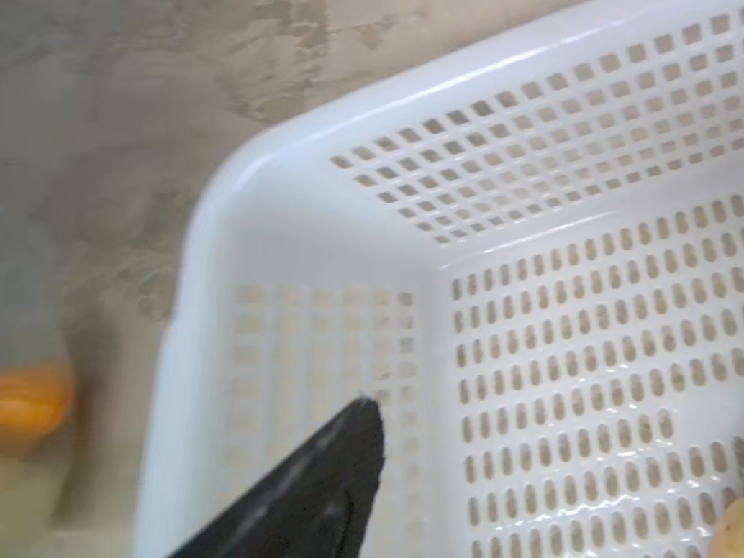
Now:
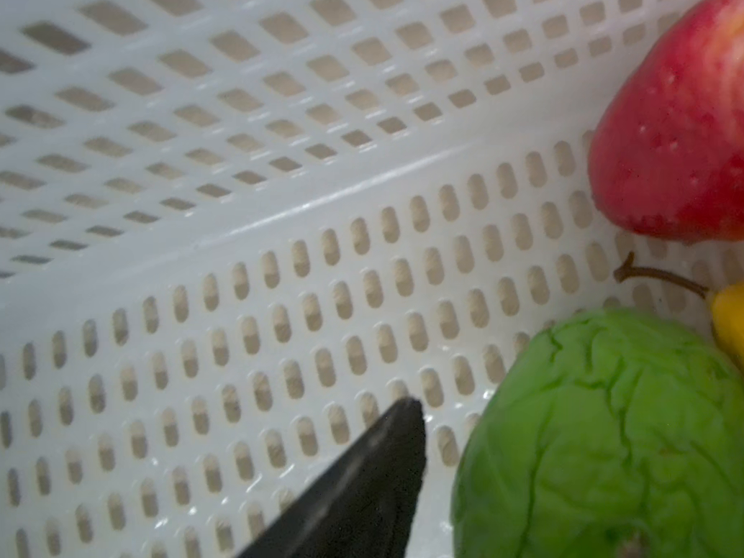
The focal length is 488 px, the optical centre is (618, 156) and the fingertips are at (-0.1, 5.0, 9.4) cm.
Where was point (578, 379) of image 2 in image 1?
out of view
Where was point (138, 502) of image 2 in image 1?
[529, 373]
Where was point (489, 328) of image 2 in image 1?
out of view
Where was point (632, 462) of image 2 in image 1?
out of view
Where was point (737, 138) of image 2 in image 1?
out of view
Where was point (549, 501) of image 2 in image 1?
out of view
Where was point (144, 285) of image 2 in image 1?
[535, 247]
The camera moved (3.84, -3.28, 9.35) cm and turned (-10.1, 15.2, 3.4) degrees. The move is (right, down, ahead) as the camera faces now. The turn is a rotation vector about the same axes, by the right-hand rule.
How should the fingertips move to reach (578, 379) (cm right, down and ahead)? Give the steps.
Same point in image 1: out of view, so can't triangulate
Estimated depth ≈ 10.0 cm
Right of the camera ≈ -0.8 cm
Down from the camera ≈ 4.3 cm
From the fingertips = (right, down, depth) − fingertips = (-0.8, 4.3, 10.0) − (-0.1, 5.0, 9.4) = (-0.7, -0.7, 0.6) cm
Between the fingers? maybe
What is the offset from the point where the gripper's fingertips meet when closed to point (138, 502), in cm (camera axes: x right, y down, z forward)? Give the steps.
Same point in image 1: (529, 373)
Lens distortion: small
With the camera's turn undone = (529, 373) rotated by (10.1, -15.2, -3.4) degrees = (407, 298)
Disparity in x = 407 − 138 = 269 px
Pixels from centre = 407 − 618 = -211 px
Depth = (focal length × move right − pixels from centre × move ahead) ÷ disparity = (488 × 3.84 − (-211) × 9.35) ÷ 269 = (1873.92 − (-1972.85)) ÷ 269 = 3846.77 ÷ 269 = 14.3 cm
Right of the camera ≈ -14.2 cm
Down from the camera ≈ 9.6 cm
From the fingertips = (right, down, depth) − fingertips = (-14.2, 9.6, 14.3) − (-0.1, 5.0, 9.4) = (-14.1, 4.6, 4.9) cm
Between the fingers? no
